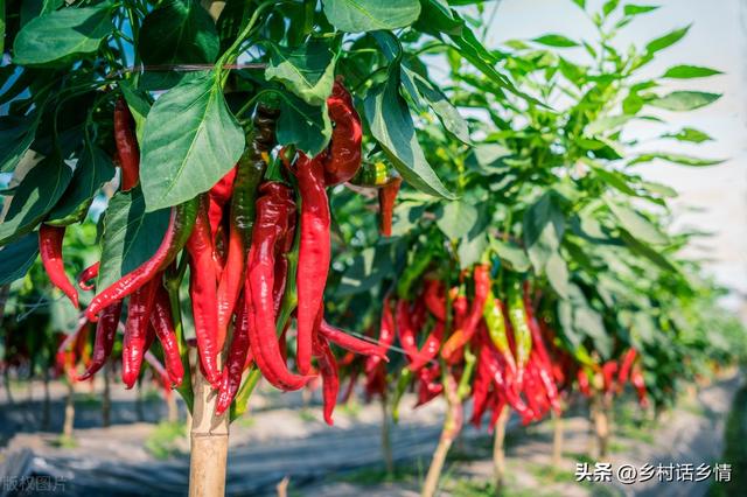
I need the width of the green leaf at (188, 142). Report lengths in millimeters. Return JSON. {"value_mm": 60}
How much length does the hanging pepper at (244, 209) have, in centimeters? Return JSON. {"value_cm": 16.8}
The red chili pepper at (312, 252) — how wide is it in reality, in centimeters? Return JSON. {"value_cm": 2.0}
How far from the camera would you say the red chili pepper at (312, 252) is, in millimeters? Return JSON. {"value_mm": 623}
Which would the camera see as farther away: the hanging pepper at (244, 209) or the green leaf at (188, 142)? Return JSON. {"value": "hanging pepper"}
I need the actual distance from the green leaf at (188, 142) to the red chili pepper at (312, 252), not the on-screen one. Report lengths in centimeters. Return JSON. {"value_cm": 12.8}
